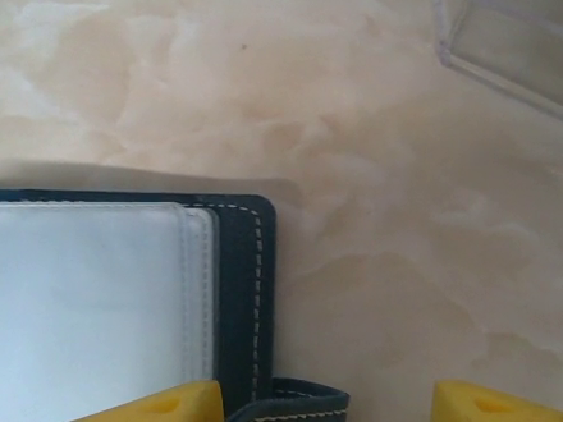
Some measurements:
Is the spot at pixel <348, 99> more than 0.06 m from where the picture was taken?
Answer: yes
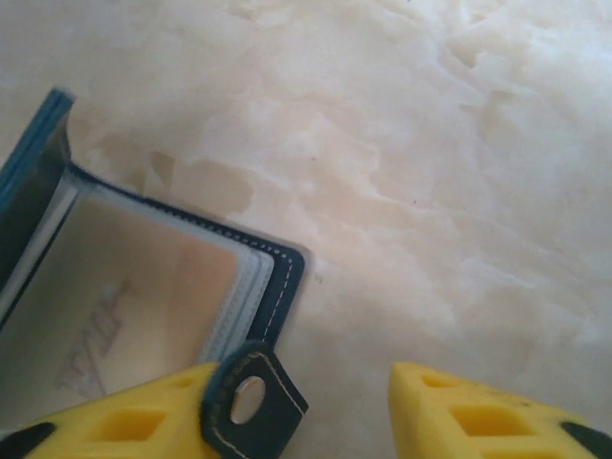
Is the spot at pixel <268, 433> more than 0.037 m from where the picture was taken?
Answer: yes
